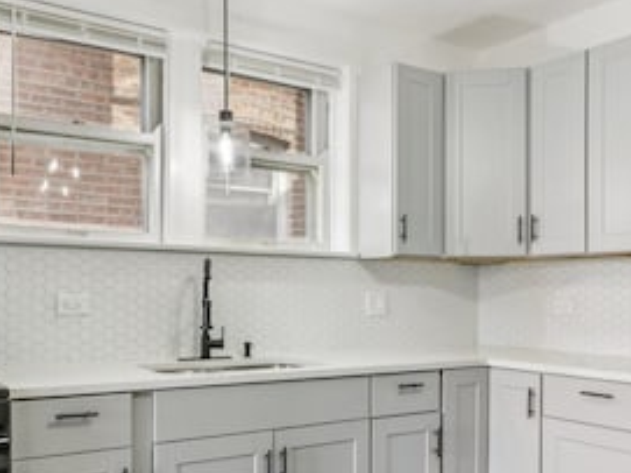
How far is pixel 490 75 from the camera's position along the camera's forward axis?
3.64m

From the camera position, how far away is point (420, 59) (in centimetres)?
402

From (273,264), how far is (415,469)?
1.13 meters

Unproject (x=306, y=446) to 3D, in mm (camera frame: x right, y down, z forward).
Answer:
(-37, 812, 2732)

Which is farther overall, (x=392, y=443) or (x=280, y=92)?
(x=280, y=92)

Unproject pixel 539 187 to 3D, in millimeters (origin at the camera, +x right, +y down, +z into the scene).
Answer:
(1055, -221, 3477)

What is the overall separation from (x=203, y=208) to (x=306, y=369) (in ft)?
2.97

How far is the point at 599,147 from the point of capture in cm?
324

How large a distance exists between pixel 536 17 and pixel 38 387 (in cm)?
300

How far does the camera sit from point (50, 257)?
281 centimetres

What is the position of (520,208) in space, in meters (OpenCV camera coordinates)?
(0.98, -0.12, 3.53)

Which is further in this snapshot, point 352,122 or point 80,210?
point 352,122

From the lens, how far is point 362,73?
3.74 metres

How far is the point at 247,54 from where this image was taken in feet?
11.3

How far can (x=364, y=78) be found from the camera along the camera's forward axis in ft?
12.3

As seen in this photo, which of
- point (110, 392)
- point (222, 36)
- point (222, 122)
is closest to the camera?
point (110, 392)

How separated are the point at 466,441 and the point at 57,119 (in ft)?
7.33

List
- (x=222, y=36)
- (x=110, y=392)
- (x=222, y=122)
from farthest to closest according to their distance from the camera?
(x=222, y=36), (x=222, y=122), (x=110, y=392)

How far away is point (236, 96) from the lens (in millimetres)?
3509

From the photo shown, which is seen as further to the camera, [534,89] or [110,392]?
[534,89]

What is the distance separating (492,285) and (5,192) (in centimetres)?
258

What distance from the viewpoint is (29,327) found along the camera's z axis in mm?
2739

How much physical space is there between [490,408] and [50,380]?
1.95m
